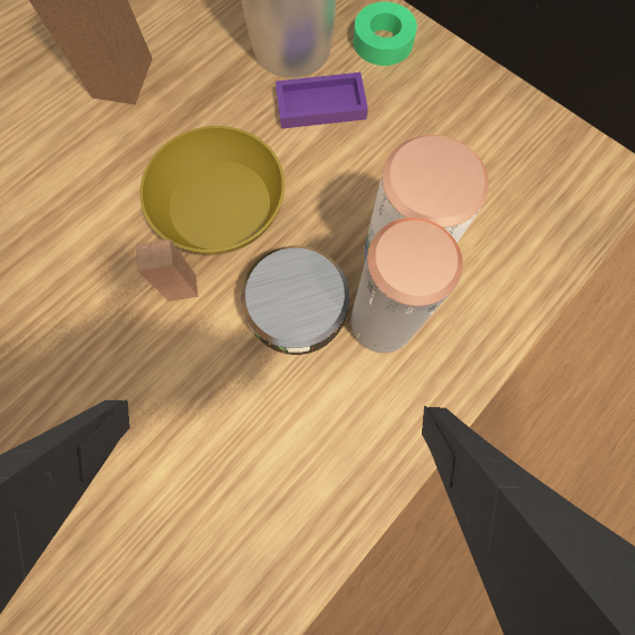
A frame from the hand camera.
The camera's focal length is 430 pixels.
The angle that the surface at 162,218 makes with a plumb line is 29°.
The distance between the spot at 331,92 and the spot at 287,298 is 22.9 centimeters.
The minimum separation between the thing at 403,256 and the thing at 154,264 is 13.2 centimeters.
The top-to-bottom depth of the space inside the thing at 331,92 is 0.8 centimeters.
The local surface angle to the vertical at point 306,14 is 2°.
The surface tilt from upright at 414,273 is 90°.
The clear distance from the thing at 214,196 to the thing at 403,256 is 9.2 centimeters.
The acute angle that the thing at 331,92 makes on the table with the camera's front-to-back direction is 82°.
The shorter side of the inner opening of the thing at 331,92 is 3.3 centimeters.
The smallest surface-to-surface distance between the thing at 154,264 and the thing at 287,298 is 4.3 centimeters.
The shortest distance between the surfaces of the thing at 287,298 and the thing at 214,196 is 1.5 centimeters.
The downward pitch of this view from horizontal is 74°.
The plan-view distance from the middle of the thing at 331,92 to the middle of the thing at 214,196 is 14.7 centimeters.
